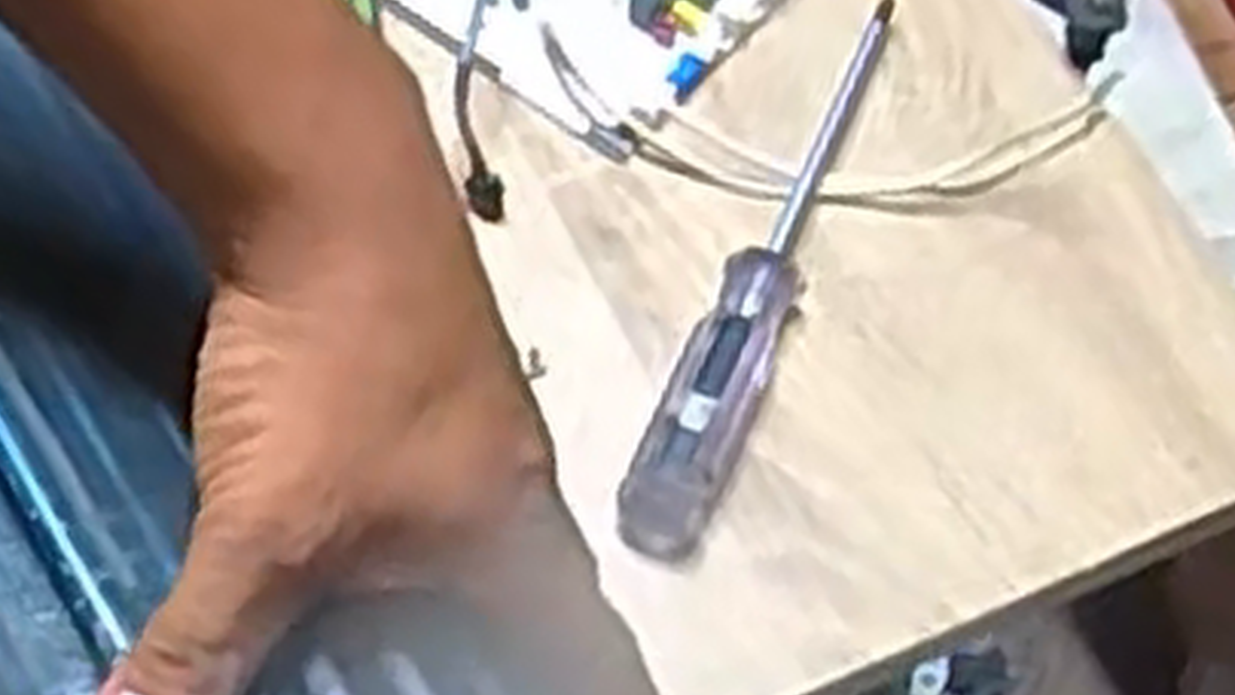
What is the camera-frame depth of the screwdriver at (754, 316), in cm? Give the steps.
Opposite edges: (893, 0), (644, 555)
True size across the line of sight ≈ 20.1 cm
Apparent size = √((893 - 644)² + (555 - 0)²) = 608 px
Focal length ≈ 2070 px
Depth = focal length · true size / apparent size = 2070 · 20.1 / 608 = 68.4 cm
